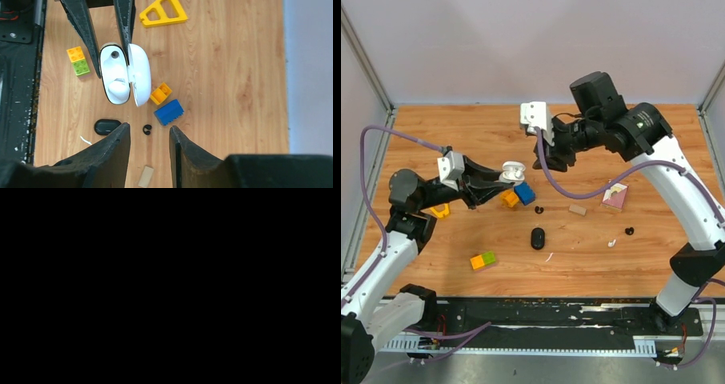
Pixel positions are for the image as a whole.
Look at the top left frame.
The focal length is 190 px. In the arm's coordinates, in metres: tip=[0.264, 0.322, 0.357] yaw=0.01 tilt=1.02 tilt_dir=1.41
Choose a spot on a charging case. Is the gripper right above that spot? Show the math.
Charging case: at (113, 71)
Where the gripper would land: (119, 127)
Error right in the image ≈ -0.029 m
Error up in the image ≈ 0.047 m
Image right, in the arm's axes = (cos(yaw), sin(yaw)) = (cos(0.01), sin(0.01)) = (1.000, 0.010)
Image up, in the arm's axes = (-sin(yaw), cos(yaw)) = (-0.010, 1.000)
Move = error right · image right + error up · image up = -0.029 · (1.000, 0.010) + 0.047 · (-0.010, 1.000) = (-0.029, 0.047) m
Goal = tip + move = (0.264, 0.322) + (-0.029, 0.047) = (0.235, 0.369) m
Distance to move = √((-0.029)² + 0.047²) = 0.055 m
Lined up (within 0.02 m)? 0.055 ≥ 0.02, so no
